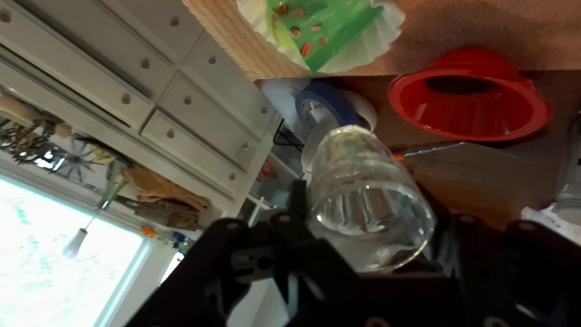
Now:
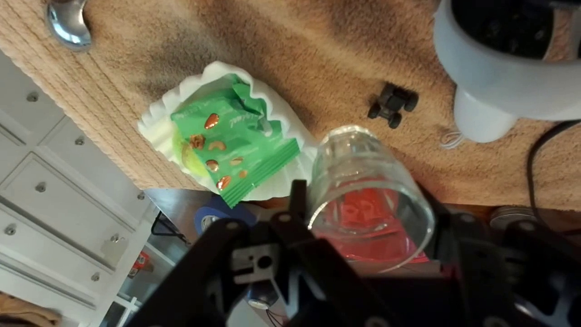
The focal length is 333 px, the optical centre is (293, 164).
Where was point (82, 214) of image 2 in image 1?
[219, 124]
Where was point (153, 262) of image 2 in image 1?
[276, 170]
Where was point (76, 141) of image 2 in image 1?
[210, 61]
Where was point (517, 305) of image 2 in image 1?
on the gripper
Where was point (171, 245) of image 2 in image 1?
[291, 157]
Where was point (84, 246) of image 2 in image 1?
[222, 151]
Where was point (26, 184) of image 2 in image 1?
[177, 98]
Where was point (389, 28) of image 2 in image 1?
out of view
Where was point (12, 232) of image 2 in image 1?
[171, 136]
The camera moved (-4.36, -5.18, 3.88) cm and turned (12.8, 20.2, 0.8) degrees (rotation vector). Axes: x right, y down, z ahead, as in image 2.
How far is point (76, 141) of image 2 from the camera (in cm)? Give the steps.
Same point in image 1: (210, 61)
Lens distortion: small
Without the rotation = (210, 61) rotated by (-12.8, -20.2, -0.8) degrees = (73, 131)
Disparity in y = 131 − 141 = -10 px
Pixels from centre = 131 − 164 = -33 px
Depth = (focal length × move down − pixels from centre × move ahead) ÷ disparity = (333 × (-5.18) − (-33) × 3.88) ÷ (-10) = (-1724.94 − (-128.04)) ÷ (-10) = -1596.9 ÷ (-10) = 159.7 cm
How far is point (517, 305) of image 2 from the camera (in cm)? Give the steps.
Same point in image 1: it moves with the camera, so can't triangulate
Depth by eye ≈ 7.5 cm
